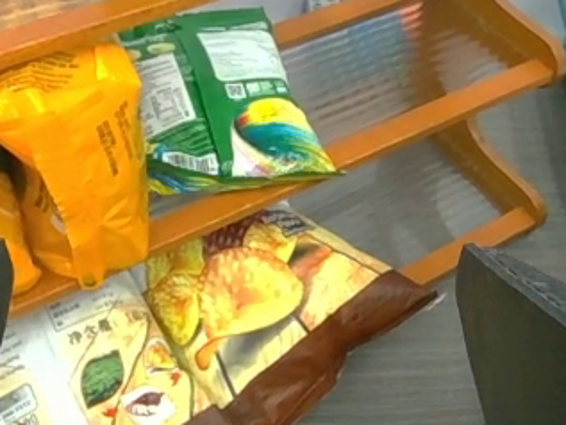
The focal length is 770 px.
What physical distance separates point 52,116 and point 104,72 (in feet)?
0.144

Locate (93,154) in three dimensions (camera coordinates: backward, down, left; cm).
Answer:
(-36.1, -2.8, 9.0)

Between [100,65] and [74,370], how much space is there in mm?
186

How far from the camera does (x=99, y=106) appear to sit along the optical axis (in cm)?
35.2

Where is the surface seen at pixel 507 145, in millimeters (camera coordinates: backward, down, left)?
(-746, -65, -214)

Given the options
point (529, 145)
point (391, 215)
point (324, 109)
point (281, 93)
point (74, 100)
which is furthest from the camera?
point (529, 145)

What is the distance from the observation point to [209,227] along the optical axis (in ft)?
1.513

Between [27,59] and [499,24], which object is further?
[499,24]

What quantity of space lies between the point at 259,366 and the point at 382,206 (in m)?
0.227

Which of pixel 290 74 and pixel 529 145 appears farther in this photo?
pixel 529 145

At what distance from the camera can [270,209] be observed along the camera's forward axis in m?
0.560

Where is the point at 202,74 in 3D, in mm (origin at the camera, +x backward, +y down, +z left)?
(-498, -91, 53)

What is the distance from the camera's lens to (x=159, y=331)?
1.674 feet

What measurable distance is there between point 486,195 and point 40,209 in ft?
1.394

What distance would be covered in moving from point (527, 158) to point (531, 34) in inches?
7.16

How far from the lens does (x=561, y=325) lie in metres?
0.105

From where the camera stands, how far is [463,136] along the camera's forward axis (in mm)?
696

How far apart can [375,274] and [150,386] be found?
0.170 m

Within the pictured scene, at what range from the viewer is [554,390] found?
107 mm

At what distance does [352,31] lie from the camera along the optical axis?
0.599 metres

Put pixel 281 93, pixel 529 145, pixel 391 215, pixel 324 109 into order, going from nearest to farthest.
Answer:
pixel 281 93, pixel 324 109, pixel 391 215, pixel 529 145

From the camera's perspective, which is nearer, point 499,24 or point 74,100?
point 74,100

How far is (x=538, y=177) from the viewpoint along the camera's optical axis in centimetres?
72.3
